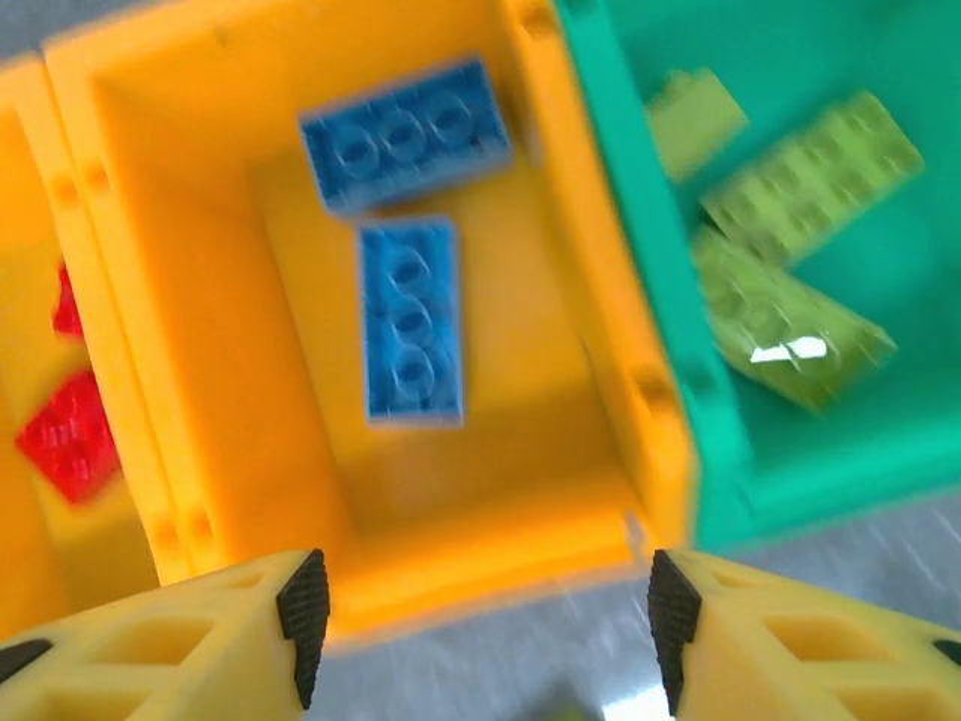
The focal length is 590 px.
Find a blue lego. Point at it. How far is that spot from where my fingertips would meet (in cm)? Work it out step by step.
Where the fingertips would meet: pixel (489, 576), depth ≈ 9.3 cm
Blue lego: pixel (415, 138), depth ≈ 18.8 cm
Ahead = object depth - fingertip depth = 18.8 - 9.3 = 9.5 cm
Right of the fingertips ≈ -2.3 cm
Down from the fingertips ≈ -10.5 cm
Straight-line distance = √(ahead² + right² + down²) = √(9.5² + (-2.3)² + (-10.5)²) = 14.3 cm
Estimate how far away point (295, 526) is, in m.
0.173
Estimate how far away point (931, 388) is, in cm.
18.9
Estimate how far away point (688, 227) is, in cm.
19.8
